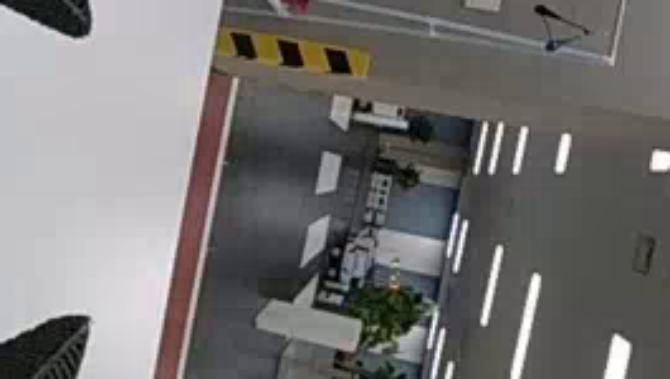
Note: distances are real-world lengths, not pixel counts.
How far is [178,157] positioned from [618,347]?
4.03m

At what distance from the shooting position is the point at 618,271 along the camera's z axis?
13.575 ft

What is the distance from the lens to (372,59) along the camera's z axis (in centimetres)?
202.1

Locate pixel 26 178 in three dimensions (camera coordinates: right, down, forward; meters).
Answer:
(-0.176, -0.007, 0.303)

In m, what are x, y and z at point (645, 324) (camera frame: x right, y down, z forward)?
(1.953, 0.850, 3.547)

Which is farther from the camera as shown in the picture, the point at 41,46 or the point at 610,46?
the point at 610,46

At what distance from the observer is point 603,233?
4.58 metres

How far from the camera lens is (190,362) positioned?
3.30m

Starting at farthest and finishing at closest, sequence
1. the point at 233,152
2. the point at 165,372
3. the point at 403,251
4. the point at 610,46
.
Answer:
1. the point at 403,251
2. the point at 233,152
3. the point at 165,372
4. the point at 610,46

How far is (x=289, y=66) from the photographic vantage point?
2.12m

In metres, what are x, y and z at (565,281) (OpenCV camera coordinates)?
(2.159, 0.866, 5.277)

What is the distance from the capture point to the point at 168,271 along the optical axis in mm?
530

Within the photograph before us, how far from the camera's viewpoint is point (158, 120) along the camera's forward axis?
444 millimetres

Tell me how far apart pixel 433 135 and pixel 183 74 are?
13.93 meters

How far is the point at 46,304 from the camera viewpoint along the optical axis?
0.35 metres

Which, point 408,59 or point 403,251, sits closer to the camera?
point 408,59

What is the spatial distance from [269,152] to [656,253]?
2.73 meters

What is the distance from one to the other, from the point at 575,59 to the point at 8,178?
1.97 meters

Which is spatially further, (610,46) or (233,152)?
(233,152)

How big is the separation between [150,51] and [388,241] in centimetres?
1403.0

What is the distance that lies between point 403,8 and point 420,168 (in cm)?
1239.1

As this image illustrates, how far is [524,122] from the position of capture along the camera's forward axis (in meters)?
2.51

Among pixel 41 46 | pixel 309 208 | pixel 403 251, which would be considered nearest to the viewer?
pixel 41 46
